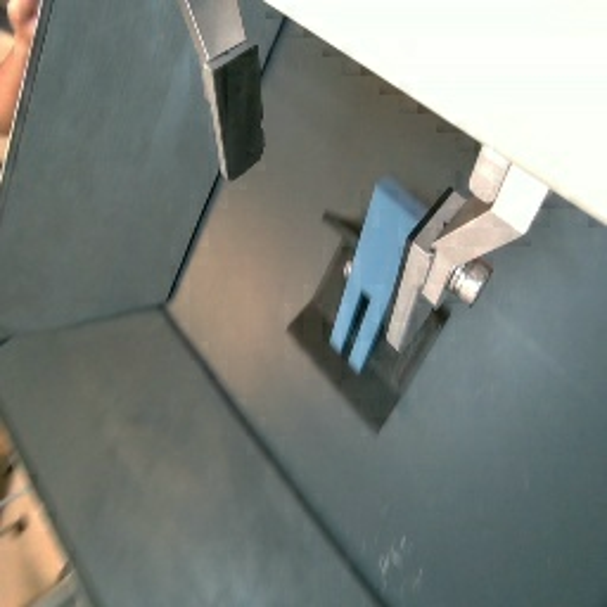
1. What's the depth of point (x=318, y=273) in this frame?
40.6 cm
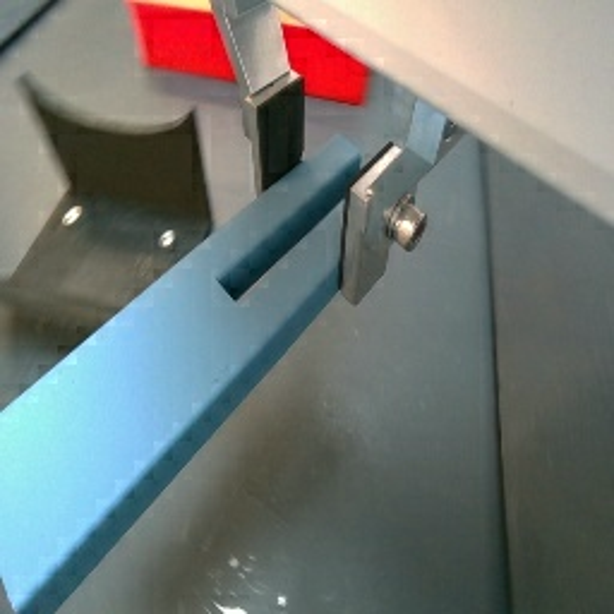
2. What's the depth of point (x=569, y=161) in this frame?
5.9 cm
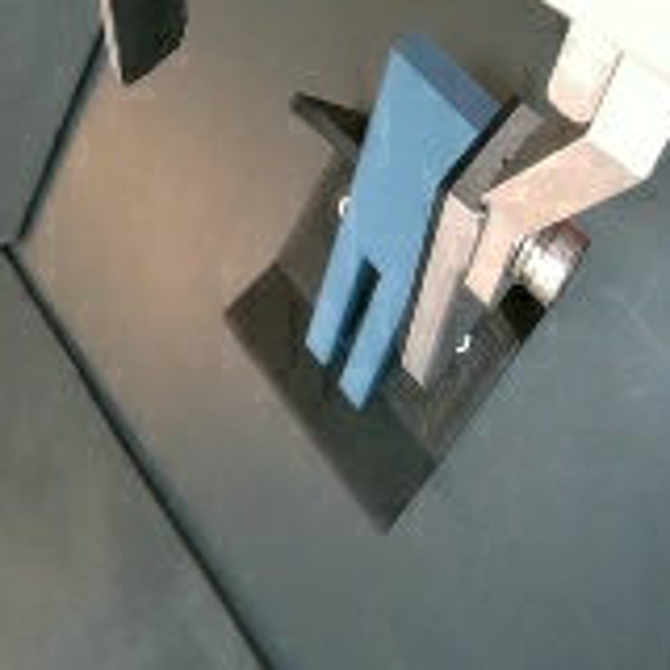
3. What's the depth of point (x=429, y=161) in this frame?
24.0 cm
